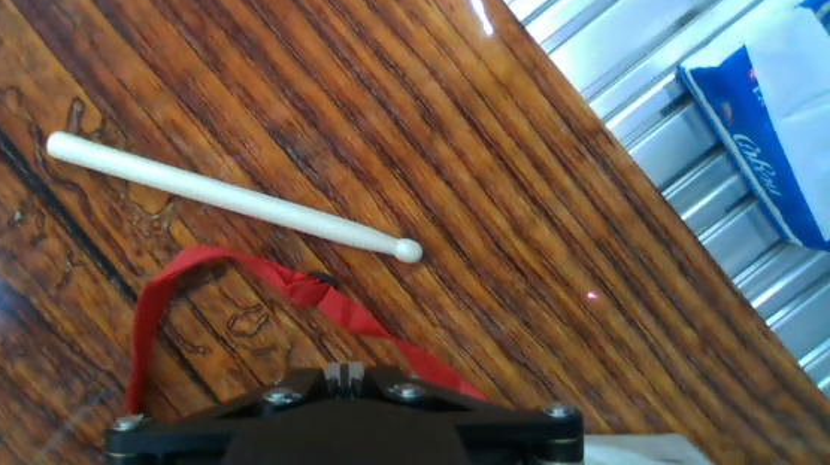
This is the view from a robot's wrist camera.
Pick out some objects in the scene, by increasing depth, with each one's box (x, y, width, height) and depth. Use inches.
1. white drumstick: [46, 133, 376, 129], 15.0 in
2. red fabric strap: [127, 246, 357, 168], 15.7 in

